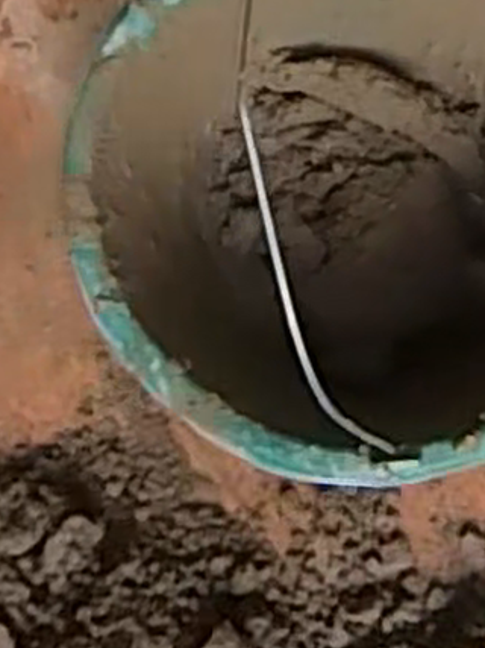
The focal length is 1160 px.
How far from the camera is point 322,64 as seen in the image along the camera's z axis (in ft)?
2.04

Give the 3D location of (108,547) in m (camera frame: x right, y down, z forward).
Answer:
(-0.072, 0.120, 0.665)

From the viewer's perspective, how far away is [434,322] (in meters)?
0.63

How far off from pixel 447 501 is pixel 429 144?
205 mm

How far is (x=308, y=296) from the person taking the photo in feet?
2.11

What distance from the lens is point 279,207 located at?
651 mm

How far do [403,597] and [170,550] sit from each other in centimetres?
13.3

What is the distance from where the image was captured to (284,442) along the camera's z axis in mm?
516

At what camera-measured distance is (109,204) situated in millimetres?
545

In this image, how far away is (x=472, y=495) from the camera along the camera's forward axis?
0.67 meters

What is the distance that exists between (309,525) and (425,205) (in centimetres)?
19.4

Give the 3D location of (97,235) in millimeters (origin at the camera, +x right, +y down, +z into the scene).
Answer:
(-65, -40, 535)

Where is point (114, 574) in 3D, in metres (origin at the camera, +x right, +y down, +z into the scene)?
(-0.067, 0.133, 0.654)

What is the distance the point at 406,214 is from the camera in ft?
2.15

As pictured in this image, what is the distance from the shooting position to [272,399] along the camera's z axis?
0.63m

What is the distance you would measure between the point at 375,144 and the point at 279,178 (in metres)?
0.06
